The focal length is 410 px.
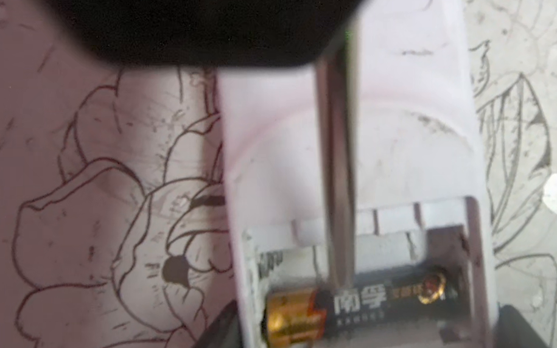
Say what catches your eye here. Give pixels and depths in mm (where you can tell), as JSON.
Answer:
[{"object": "screwdriver shaft", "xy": [340, 168]}, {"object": "white remote control", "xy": [412, 159], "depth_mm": 82}, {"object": "batteries", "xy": [364, 305], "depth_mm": 99}]

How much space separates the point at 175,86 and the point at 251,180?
3.4cm

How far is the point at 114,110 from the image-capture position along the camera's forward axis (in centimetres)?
11.1

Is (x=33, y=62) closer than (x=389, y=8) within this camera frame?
No

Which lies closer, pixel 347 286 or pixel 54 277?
pixel 347 286

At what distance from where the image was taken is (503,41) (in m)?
0.092

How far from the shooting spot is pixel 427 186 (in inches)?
3.25

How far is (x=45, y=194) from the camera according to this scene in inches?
4.58

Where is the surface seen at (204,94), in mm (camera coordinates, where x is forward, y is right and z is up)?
(106, -18, 19)

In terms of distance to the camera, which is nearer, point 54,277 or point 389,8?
point 389,8

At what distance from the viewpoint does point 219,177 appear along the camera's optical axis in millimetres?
109

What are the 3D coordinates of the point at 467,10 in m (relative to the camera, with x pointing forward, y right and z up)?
(0.092, 0.047, 0.039)

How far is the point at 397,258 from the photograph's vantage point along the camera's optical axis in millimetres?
102

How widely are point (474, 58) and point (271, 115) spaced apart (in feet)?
0.174

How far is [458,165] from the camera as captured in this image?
8.1 centimetres

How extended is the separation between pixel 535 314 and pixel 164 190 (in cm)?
9.8

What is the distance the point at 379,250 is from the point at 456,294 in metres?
0.020

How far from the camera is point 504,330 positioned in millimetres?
84
